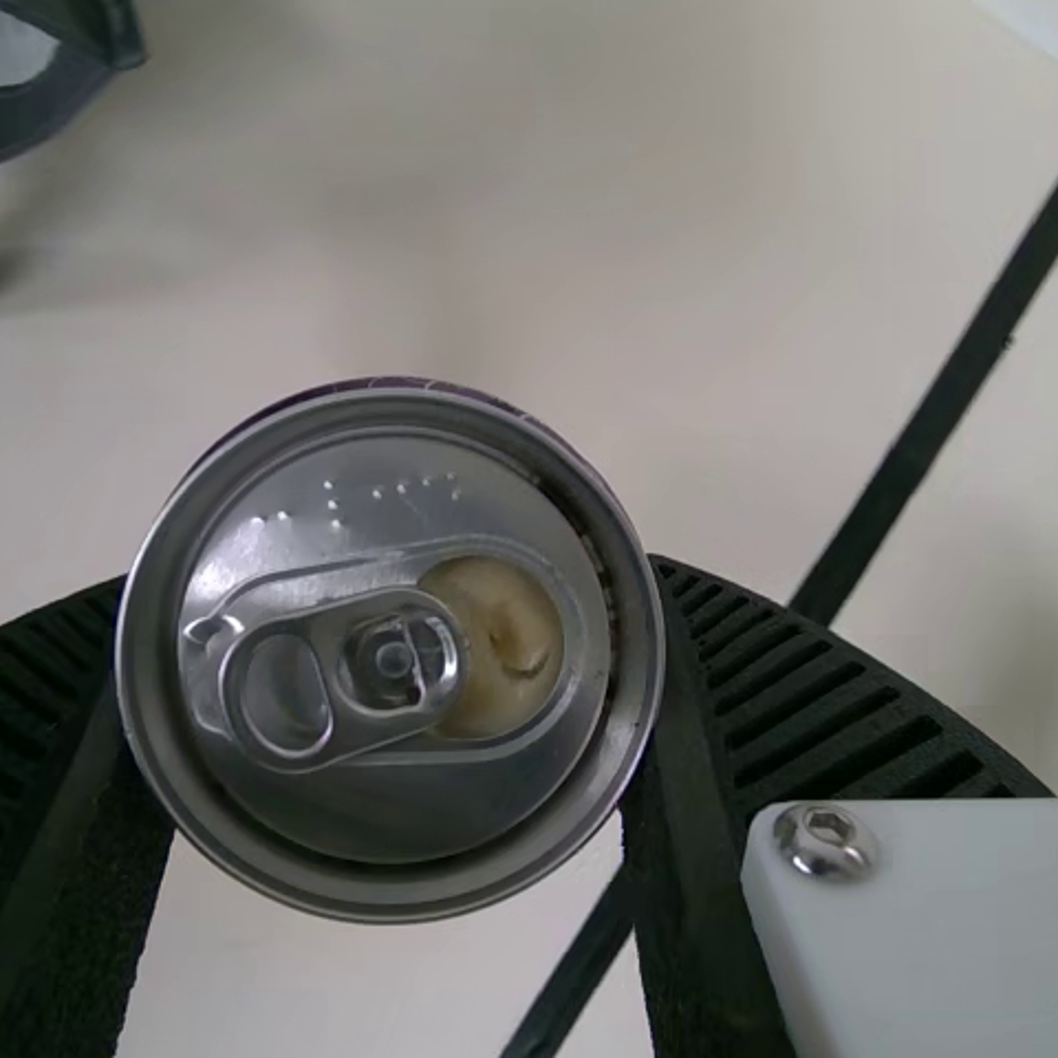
the can est. width - 0.055 metres
